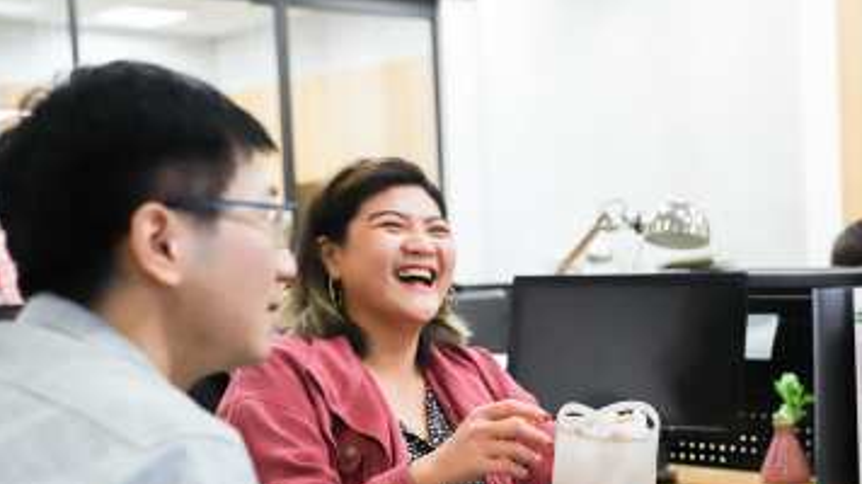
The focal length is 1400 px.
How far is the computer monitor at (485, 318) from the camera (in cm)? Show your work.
Endpoints: (492, 283), (492, 352)
Actual size ≈ 19.4 cm
Size in pixels = 352 − 283 = 69 px
Distance = focal length × actual size / size in pixels = 1400 × 19.4 / 69 = 393.6 cm
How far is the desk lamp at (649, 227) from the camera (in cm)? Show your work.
Endpoints: (555, 268), (710, 255)
Actual size ≈ 36.7 cm
Size in pixels = √((710 − 555)² + (268 − 255)²) = 156 px
Distance = focal length × actual size / size in pixels = 1400 × 36.7 / 156 = 329.4 cm
